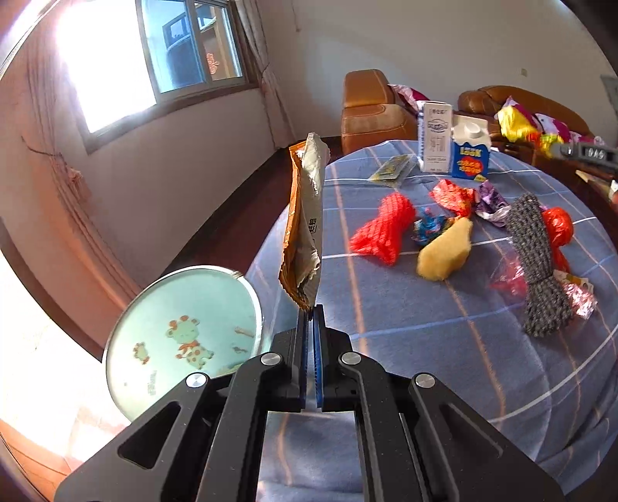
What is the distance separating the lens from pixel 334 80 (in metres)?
2.013

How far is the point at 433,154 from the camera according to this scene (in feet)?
1.166

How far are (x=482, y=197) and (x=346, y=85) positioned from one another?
141.2 centimetres

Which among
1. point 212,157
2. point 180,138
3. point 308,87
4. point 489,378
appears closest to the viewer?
point 489,378

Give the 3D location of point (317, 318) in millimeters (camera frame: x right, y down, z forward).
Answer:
(4, 29, 105)

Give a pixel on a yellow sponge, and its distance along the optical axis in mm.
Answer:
[444, 251], 189 mm

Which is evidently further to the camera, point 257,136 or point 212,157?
point 257,136

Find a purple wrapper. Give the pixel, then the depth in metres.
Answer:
(491, 200), 0.241 metres

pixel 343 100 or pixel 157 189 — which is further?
pixel 343 100

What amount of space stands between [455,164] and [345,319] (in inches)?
13.65

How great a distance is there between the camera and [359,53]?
1750mm

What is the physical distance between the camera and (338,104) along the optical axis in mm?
2192

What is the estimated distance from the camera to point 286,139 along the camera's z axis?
2360 mm

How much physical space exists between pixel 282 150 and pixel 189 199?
147.7 cm

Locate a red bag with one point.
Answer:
(558, 228)

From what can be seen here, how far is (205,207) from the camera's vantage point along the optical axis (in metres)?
1.476

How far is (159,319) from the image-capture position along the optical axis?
295 millimetres

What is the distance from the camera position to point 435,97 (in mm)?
1859

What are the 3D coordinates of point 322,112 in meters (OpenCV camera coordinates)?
(0.144, -1.550, 2.276)

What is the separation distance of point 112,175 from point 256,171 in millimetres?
1410

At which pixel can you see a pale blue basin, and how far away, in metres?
(182, 340), 0.331 metres

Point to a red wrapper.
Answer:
(452,197)
